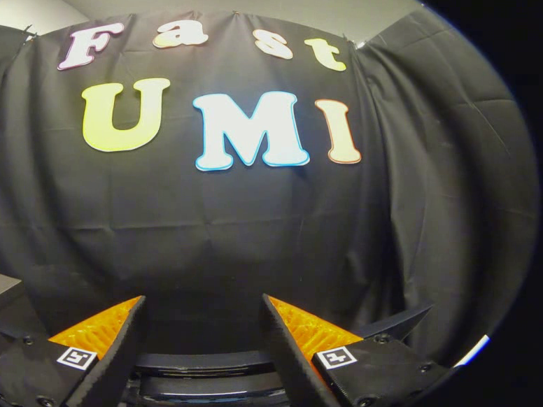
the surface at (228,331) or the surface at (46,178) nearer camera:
The surface at (46,178).
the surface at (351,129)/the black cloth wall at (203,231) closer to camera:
The black cloth wall at (203,231).
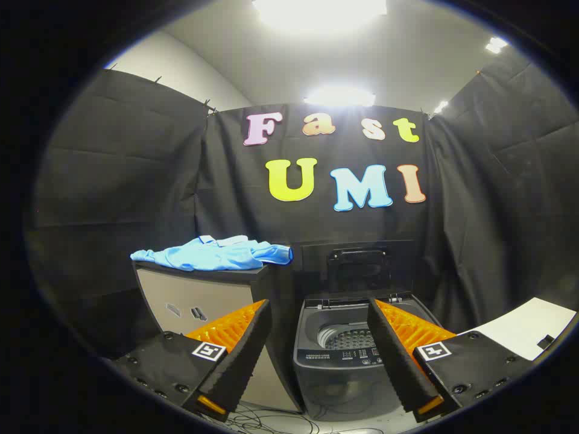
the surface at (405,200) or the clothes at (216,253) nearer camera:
The clothes at (216,253).
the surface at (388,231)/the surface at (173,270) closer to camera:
The surface at (173,270).
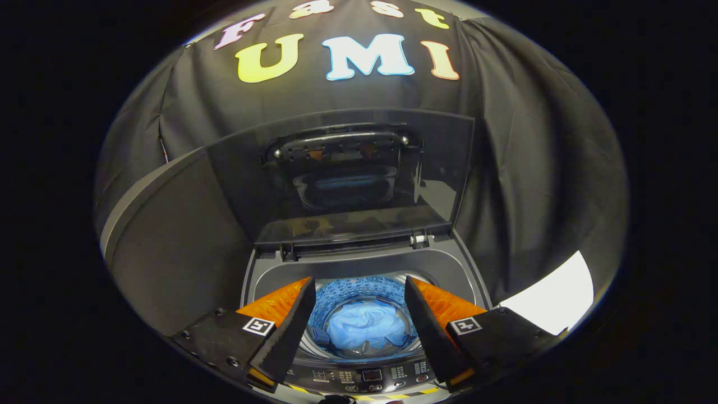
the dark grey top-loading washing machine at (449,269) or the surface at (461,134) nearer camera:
The surface at (461,134).
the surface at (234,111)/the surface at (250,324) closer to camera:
The surface at (250,324).
